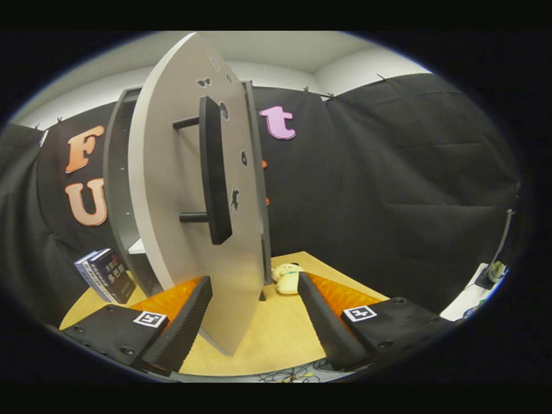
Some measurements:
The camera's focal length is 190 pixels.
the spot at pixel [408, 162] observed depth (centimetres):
81.0
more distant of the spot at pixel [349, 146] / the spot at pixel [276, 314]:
spot at pixel [349, 146]
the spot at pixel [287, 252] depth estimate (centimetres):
114.6
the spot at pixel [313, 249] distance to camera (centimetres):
119.3
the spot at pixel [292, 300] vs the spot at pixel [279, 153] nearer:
spot at pixel [292, 300]
